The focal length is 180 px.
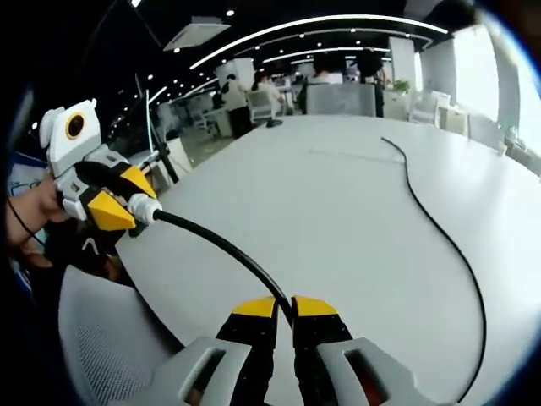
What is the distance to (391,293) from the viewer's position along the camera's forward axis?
18.0 cm

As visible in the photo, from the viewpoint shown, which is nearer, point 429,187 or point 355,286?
point 355,286

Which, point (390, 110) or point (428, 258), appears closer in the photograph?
point (428, 258)

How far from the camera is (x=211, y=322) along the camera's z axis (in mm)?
201

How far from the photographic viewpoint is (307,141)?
63.7 centimetres

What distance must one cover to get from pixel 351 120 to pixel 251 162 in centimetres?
62.6

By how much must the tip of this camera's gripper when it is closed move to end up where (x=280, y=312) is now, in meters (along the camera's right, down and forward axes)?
(-0.002, 0.068, 0.077)

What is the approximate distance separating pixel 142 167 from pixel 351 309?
26.95 inches

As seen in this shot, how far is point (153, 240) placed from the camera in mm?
368

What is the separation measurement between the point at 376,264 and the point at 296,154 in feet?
1.419

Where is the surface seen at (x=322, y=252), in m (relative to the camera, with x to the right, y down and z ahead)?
(0.067, 0.063, 0.260)

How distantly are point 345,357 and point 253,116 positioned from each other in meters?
3.273

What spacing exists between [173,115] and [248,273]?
18.446ft

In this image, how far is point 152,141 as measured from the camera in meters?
0.572

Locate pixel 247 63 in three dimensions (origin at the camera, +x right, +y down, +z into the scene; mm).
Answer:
(-884, -4173, 3760)

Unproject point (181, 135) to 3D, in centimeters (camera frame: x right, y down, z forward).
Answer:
(-285.4, -221.1, 438.1)

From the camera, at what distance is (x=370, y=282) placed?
0.202 m

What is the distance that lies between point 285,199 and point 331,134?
0.458 metres

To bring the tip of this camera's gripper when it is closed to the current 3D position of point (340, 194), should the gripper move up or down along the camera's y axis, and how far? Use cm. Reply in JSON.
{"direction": "up", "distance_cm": 9.7}

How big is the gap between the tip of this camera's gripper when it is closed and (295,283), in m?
0.113

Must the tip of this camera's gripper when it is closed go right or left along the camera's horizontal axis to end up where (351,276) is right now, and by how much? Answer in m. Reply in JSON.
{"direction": "right", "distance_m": 0.095}

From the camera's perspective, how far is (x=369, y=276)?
21.0cm

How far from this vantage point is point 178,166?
1777 millimetres

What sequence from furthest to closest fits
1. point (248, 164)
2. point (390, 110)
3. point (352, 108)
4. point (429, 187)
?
point (390, 110), point (352, 108), point (248, 164), point (429, 187)

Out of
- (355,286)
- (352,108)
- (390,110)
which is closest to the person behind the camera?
(355,286)

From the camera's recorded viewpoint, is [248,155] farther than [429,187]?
Yes

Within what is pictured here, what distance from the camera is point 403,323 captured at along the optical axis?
14.4 centimetres
